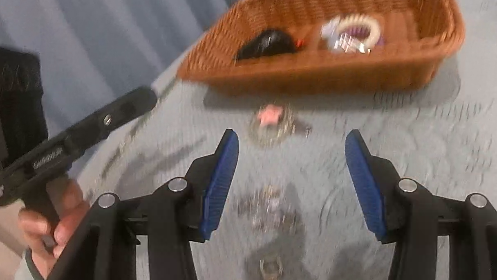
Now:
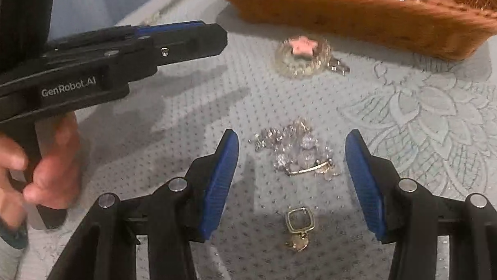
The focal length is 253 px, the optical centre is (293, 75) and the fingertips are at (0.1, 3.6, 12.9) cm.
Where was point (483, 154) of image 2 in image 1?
[447, 186]
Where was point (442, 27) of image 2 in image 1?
[383, 71]
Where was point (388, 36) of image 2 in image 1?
[344, 87]
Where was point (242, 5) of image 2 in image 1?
[218, 86]
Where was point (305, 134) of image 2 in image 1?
[273, 196]
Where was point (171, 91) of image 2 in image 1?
[164, 165]
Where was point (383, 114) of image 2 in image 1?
[341, 166]
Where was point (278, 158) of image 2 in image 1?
[252, 218]
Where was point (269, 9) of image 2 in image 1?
[239, 87]
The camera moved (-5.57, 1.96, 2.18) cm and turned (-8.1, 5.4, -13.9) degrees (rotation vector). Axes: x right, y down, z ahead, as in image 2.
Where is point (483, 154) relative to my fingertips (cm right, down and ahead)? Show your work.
Same point in image 1: (447, 186)
Lens distortion: too large to triangulate
Estimated depth ≈ 12.3 cm
Right of the camera ≈ 12.3 cm
Down from the camera ≈ 5.1 cm
Offset = (right, down, depth) − fingertips = (12.3, 5.1, 12.3) − (0.1, 3.6, 12.9) = (12.2, 1.5, -0.6) cm
Between the fingers? no
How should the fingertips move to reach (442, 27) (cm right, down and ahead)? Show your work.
Same point in image 1: (383, 71)
Lens distortion: too large to triangulate
Estimated depth ≈ 15.5 cm
Right of the camera ≈ 10.6 cm
Down from the camera ≈ -3.4 cm
Offset = (right, down, depth) − fingertips = (10.6, -3.4, 15.5) − (0.1, 3.6, 12.9) = (10.5, -7.0, 2.6) cm
Between the fingers? no
